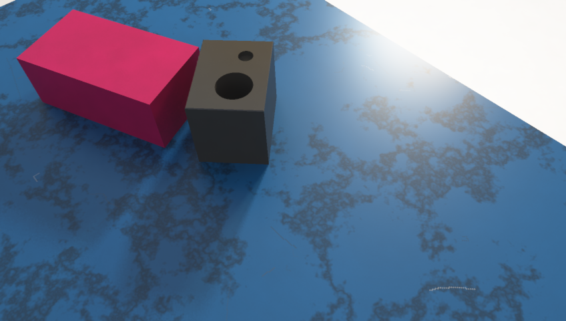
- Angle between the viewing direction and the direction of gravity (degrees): 37 deg
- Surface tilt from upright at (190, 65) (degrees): 0 deg
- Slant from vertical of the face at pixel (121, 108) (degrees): 0 deg
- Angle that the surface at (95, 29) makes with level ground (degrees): 0 deg
